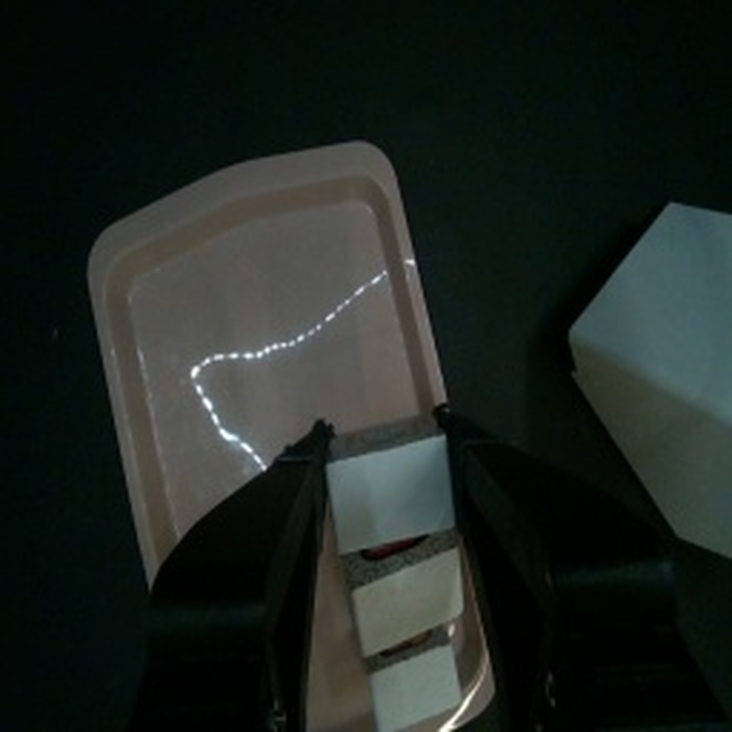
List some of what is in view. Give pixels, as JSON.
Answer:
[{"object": "pink tray", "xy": [258, 315]}]

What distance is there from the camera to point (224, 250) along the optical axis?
18.4 centimetres

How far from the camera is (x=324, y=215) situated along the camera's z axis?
0.187m
